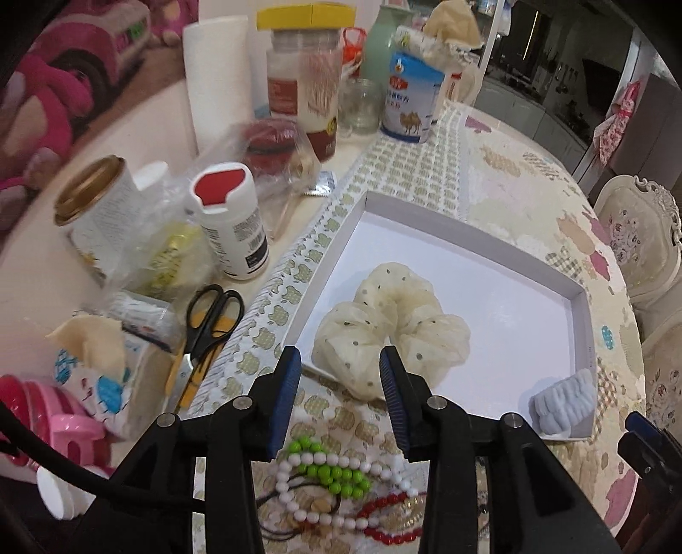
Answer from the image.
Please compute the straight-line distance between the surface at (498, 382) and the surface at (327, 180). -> It comes to 32.6 centimeters.
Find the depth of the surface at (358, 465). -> Its depth is about 16.6 centimeters.
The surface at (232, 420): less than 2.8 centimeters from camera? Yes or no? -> no
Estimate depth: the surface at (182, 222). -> Estimated at 20.8 centimeters.
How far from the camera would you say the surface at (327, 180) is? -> 34.7 centimeters.
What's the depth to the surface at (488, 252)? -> It's 28.5 centimeters away.
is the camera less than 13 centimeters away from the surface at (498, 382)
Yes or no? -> no
